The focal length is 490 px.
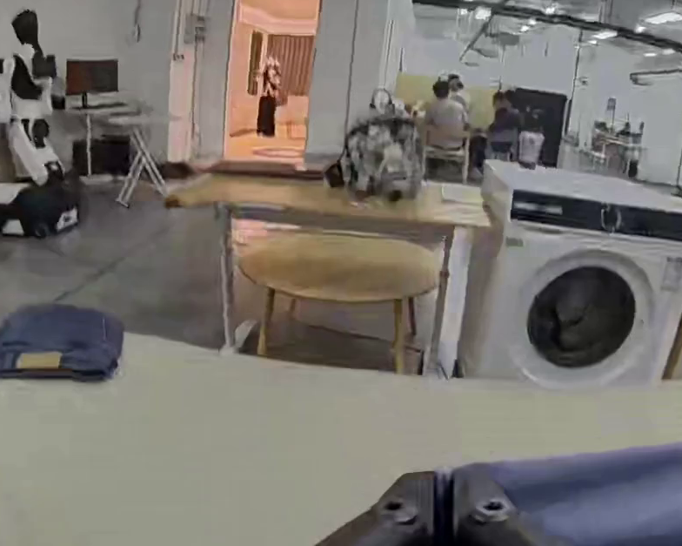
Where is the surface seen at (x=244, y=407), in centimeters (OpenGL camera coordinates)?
(-16.2, -21.7, -78.7)

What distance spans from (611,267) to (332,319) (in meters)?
1.358

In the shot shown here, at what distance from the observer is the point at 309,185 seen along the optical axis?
5.361ft

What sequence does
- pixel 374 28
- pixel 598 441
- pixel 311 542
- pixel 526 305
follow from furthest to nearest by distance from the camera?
1. pixel 374 28
2. pixel 526 305
3. pixel 598 441
4. pixel 311 542

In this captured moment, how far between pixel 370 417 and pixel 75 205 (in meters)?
3.378

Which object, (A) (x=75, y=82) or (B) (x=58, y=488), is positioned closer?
(B) (x=58, y=488)

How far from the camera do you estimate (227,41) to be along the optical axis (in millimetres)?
6001

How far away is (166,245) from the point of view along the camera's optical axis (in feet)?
11.002

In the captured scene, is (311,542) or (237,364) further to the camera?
(237,364)

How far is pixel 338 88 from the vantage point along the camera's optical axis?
6.026 metres

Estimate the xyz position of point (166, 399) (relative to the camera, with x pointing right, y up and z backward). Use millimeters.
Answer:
(-292, -206, -782)

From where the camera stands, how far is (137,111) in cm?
532.4

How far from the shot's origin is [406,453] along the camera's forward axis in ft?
2.315

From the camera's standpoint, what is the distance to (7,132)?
3.053 meters

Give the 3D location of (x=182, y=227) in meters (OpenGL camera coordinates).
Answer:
(-1.251, 0.343, -3.789)

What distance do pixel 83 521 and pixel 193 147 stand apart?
20.909 feet

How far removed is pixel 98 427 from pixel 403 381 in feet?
1.738

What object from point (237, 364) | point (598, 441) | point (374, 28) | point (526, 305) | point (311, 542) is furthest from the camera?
point (374, 28)

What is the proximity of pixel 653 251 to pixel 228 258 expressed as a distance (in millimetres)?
1438

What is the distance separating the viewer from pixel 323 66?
19.608ft

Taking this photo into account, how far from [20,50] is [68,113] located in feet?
6.601

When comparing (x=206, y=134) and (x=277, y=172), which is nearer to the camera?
(x=277, y=172)

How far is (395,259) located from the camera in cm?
187.5
